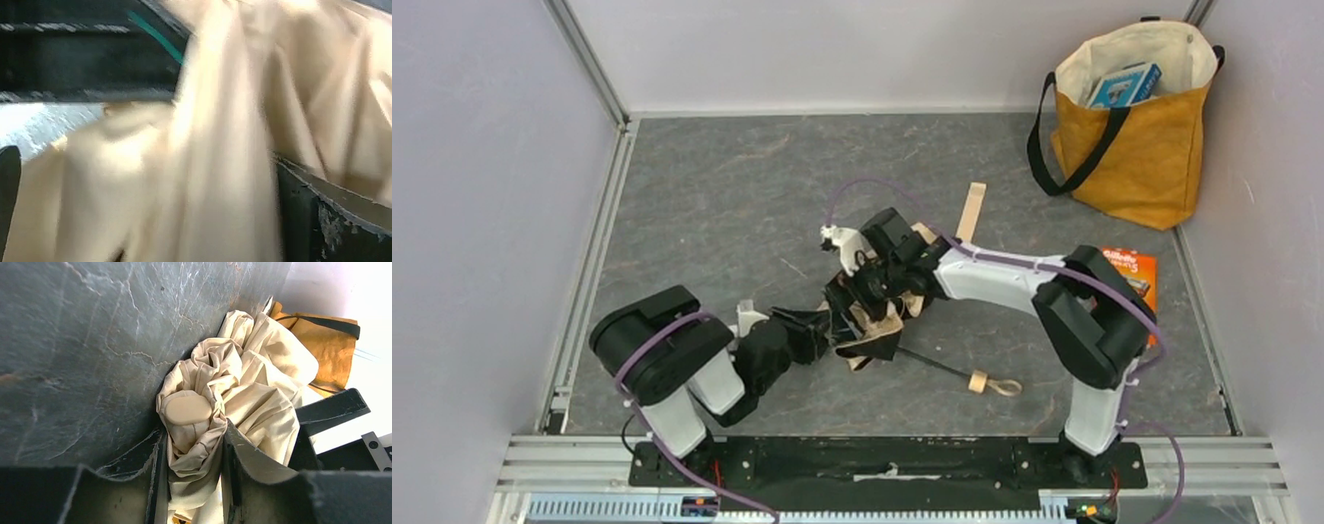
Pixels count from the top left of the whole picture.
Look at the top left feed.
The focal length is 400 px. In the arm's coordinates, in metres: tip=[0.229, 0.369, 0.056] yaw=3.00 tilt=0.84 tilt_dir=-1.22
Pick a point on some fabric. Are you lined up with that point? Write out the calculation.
Fabric: pixel (140, 251)
Going straight down, the gripper lands at: (133, 156)
Error right in the image ≈ 0.016 m
Error up in the image ≈ -0.022 m
Image right, in the arm's axes = (cos(yaw), sin(yaw)) = (cos(3.00), sin(3.00)) = (-0.990, 0.141)
Image up, in the arm's axes = (-sin(yaw), cos(yaw)) = (-0.141, -0.990)
Move = error right × image right + error up × image up = 0.016 × (-0.990, 0.141) + (-0.022) × (-0.141, -0.990) = (-0.013, 0.024) m
Target = tip + move = (0.229, 0.369) + (-0.013, 0.024) = (0.216, 0.393) m
Distance to move = √((-0.013)² + 0.024²) = 0.027 m
Lined up (within 0.02 m)? 0.027 ≥ 0.02, so no
